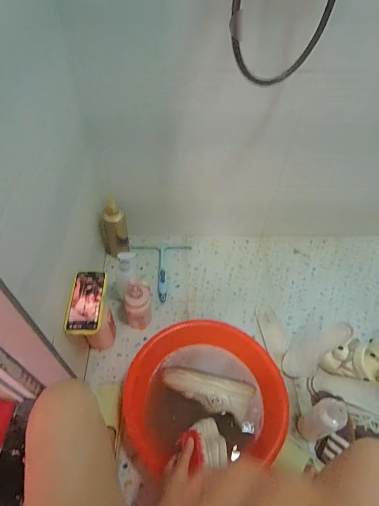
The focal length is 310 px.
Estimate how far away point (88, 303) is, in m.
0.72
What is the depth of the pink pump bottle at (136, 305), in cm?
88.3
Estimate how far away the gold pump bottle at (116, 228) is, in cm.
101.5
